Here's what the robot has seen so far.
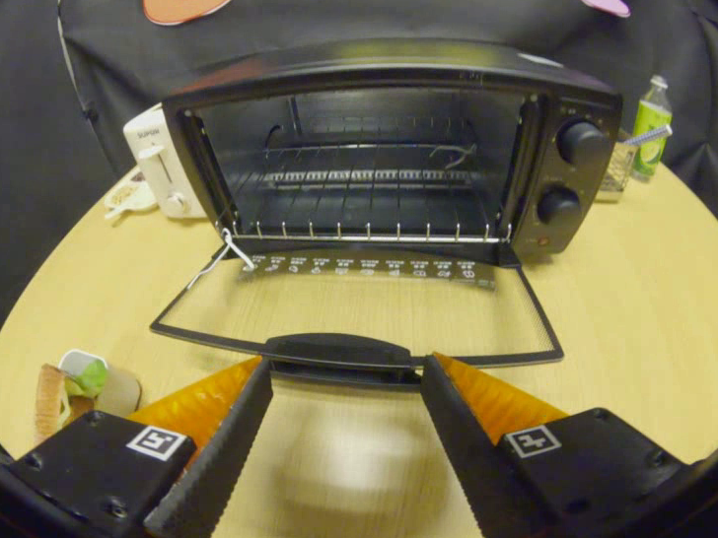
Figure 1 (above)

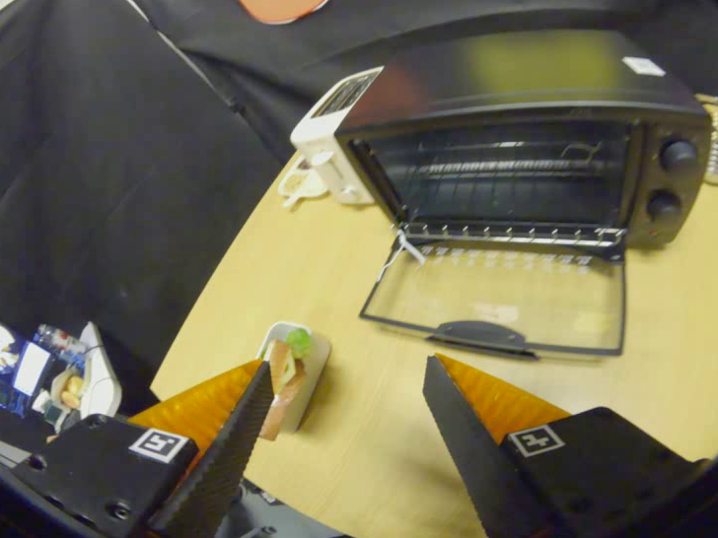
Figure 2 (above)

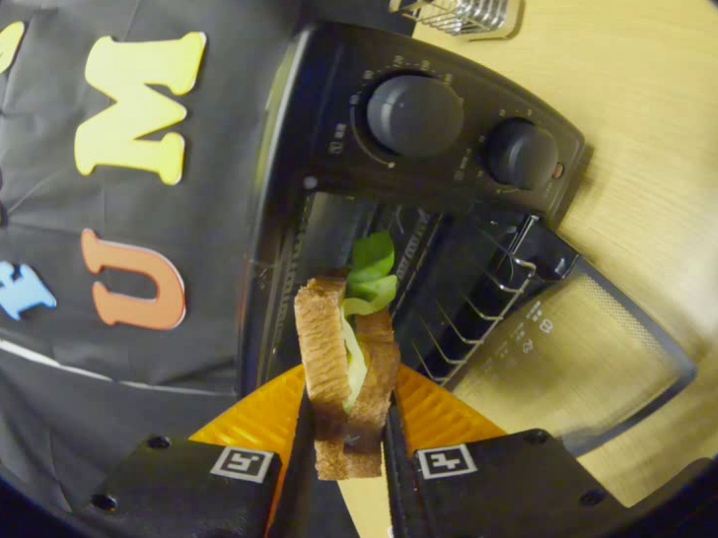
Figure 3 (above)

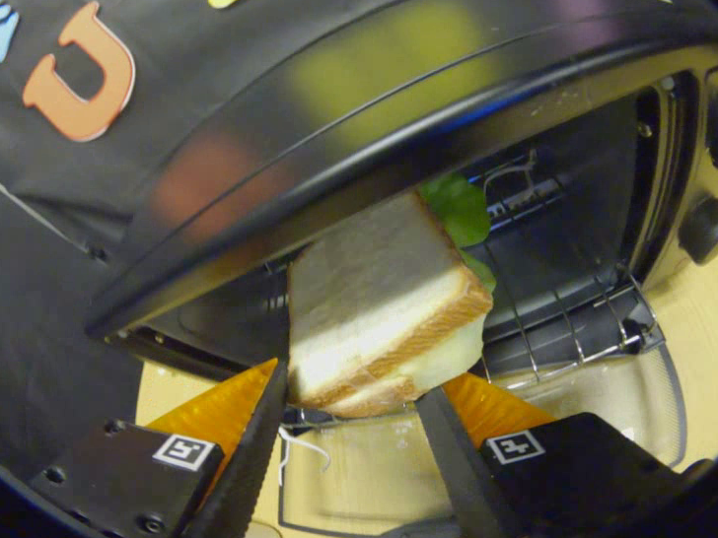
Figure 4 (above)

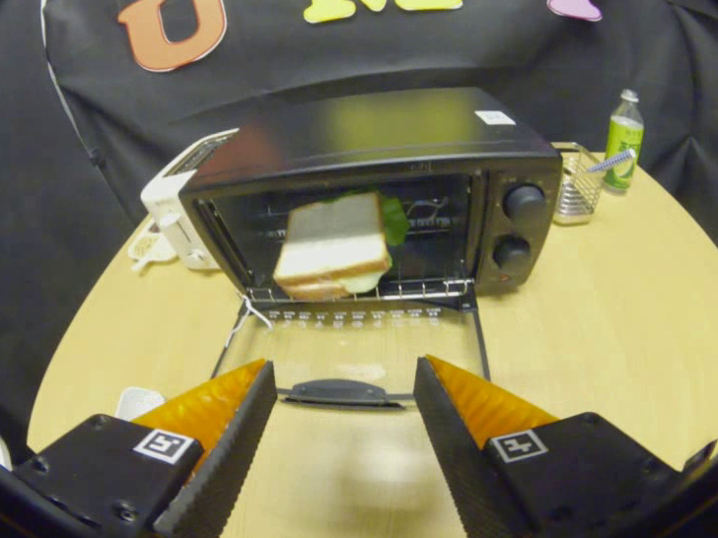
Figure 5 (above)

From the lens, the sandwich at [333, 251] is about 29.3 cm away.
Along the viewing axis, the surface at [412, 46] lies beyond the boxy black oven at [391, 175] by 32.1 cm.
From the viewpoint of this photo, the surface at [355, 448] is 24.3 cm away.
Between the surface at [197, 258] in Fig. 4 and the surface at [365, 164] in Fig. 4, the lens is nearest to the surface at [365, 164] in Fig. 4.
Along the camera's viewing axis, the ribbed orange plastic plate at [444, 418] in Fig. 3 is 9.6 cm out.
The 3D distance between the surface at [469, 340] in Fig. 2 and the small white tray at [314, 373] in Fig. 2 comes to 17.4 cm.
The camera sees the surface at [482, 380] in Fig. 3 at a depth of 25.5 cm.
